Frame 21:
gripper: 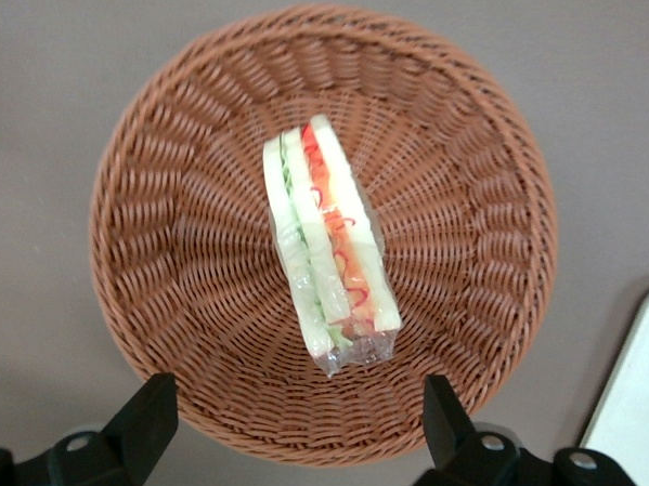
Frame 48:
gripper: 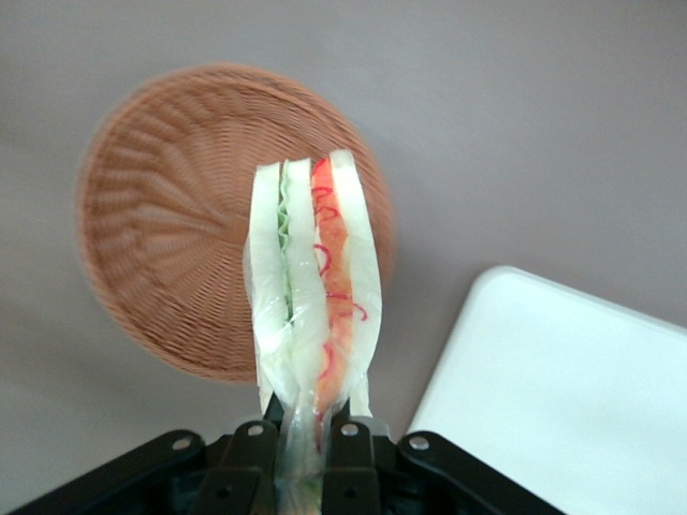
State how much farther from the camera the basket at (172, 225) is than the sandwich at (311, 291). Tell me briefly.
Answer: I'd say 26.4 cm.
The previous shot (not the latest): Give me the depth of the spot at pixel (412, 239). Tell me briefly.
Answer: About 29.7 cm from the camera.
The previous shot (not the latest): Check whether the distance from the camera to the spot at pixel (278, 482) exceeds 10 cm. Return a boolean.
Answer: True
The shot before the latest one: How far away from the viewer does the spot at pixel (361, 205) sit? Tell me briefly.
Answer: Its depth is about 21.9 cm.
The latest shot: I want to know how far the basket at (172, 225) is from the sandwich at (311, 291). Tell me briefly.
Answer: The distance is about 31.5 cm.
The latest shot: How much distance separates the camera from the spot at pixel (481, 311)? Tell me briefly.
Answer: Its depth is about 43.8 cm.
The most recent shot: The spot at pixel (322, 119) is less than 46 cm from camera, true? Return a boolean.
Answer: True
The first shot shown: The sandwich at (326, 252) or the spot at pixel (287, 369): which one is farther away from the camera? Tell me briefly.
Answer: The spot at pixel (287, 369) sits farther back.
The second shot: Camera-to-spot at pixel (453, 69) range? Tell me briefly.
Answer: Its depth is about 38.9 cm.
